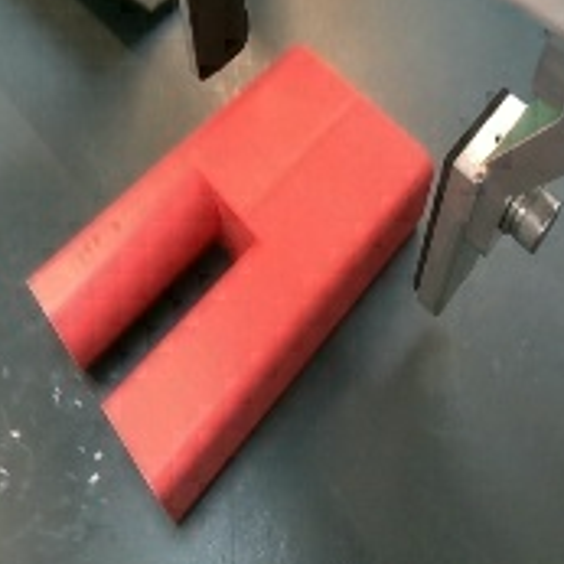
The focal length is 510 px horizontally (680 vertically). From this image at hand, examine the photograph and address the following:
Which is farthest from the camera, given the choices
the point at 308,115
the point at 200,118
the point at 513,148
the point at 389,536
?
the point at 200,118

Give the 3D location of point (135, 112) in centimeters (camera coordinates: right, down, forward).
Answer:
(-5.4, -4.7, 18.8)

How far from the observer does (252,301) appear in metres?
0.129

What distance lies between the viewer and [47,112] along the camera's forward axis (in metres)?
0.189

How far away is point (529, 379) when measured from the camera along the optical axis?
144 mm

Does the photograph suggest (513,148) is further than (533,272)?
No

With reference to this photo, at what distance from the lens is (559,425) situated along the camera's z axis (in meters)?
0.138

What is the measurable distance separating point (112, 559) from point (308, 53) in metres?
0.124

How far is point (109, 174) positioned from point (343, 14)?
10.7cm

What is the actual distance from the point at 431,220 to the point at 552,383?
0.175ft

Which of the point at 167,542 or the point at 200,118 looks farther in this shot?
the point at 200,118

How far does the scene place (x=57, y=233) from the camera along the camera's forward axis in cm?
16.7

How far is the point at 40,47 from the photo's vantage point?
204mm

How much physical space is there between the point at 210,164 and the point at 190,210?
12 mm

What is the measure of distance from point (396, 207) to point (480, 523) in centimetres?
6.5

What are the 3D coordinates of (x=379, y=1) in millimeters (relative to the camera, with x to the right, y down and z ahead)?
(41, -89, 210)

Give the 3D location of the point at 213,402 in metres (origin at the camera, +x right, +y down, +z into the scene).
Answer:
(-0.016, 0.021, 0.119)

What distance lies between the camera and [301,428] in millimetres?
140

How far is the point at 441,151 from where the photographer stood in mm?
177

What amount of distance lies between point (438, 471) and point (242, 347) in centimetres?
5.8

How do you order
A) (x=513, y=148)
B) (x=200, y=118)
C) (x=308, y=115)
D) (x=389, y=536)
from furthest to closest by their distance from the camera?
(x=200, y=118) > (x=308, y=115) > (x=389, y=536) > (x=513, y=148)

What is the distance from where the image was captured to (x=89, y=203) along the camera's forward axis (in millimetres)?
172
